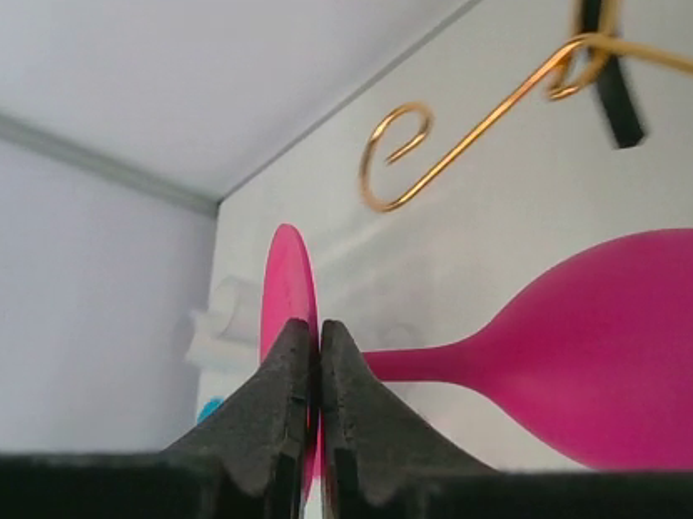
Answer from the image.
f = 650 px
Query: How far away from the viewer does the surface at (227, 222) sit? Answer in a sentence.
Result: The distance between the lens and the surface at (227, 222) is 1.104 metres.
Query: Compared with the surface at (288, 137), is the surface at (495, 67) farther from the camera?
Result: No.
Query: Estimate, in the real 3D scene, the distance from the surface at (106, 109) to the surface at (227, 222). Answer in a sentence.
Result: Measured in 3D, the distance from the surface at (106, 109) to the surface at (227, 222) is 0.267 metres.
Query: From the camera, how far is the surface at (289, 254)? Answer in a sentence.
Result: Judging by eye, the surface at (289, 254) is 0.168 metres from the camera.
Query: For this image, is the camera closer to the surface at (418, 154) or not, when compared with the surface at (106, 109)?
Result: Yes.
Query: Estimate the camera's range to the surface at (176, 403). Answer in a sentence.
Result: The z-distance from the camera to the surface at (176, 403) is 1.041 metres.
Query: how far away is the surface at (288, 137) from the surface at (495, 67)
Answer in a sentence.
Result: In the real scene, the surface at (495, 67) and the surface at (288, 137) are separated by 0.414 metres, point to point.
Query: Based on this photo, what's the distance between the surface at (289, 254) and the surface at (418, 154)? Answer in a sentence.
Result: The 3D distance between the surface at (289, 254) and the surface at (418, 154) comes to 0.607 metres.
